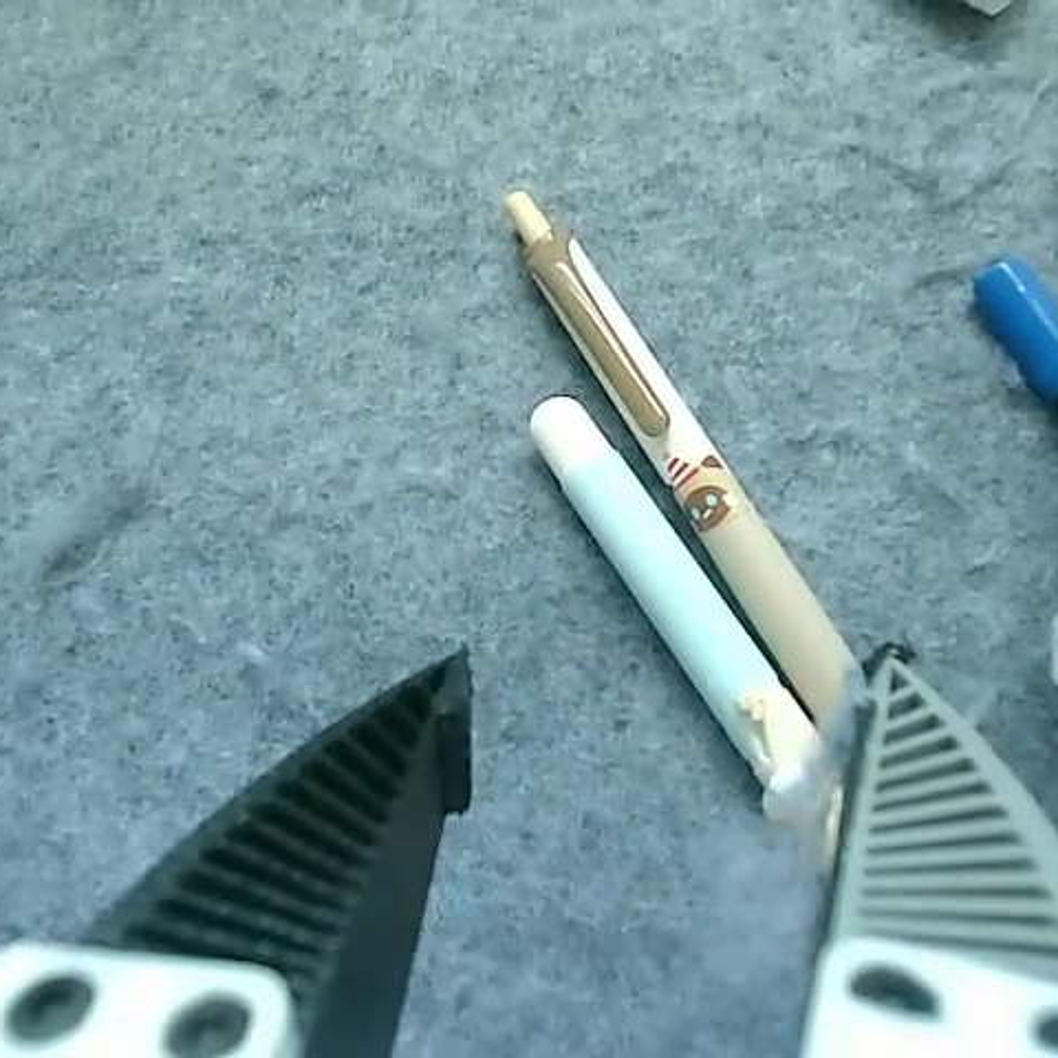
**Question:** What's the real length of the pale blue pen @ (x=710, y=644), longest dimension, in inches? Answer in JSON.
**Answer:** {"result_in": 3.0}

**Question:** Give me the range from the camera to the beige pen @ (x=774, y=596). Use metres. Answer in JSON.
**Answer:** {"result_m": 0.165}

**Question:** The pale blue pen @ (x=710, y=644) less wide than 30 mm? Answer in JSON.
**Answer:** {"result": true}

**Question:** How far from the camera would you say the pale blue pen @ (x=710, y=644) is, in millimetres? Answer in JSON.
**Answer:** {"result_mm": 164}

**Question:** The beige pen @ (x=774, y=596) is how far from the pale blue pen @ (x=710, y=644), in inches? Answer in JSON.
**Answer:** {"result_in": 0.5}

